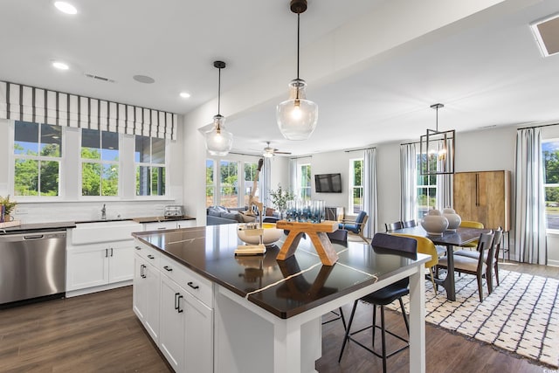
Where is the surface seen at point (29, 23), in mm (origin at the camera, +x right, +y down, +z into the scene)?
(-2120, -1384, 2281)

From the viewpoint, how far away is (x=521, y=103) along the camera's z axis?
401cm

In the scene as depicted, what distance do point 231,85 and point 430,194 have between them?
5.67 meters

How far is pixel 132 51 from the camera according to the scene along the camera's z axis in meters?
2.74

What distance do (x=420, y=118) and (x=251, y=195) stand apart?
4168 mm

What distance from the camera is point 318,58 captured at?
249cm

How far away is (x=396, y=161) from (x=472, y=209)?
7.58ft

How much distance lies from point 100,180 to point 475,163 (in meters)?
7.39

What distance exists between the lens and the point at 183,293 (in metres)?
1.75

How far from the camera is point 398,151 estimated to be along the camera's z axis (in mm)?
7312

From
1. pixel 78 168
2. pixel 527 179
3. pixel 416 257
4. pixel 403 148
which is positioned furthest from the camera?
pixel 403 148

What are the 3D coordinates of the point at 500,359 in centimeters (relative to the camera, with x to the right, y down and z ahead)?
(178, 140, 218)

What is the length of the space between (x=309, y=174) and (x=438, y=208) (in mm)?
4607

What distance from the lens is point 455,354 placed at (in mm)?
2236

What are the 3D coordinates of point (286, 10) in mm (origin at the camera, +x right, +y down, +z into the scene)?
(52, -1390, 2121)

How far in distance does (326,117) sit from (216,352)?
13.8 ft

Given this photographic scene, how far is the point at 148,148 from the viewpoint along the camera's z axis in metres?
4.75

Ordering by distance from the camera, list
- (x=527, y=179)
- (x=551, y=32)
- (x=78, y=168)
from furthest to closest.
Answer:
1. (x=527, y=179)
2. (x=78, y=168)
3. (x=551, y=32)

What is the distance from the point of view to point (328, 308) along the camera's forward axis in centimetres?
117

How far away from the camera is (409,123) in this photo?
17.3ft

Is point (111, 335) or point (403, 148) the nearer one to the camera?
point (111, 335)

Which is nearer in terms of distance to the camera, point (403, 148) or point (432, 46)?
point (432, 46)
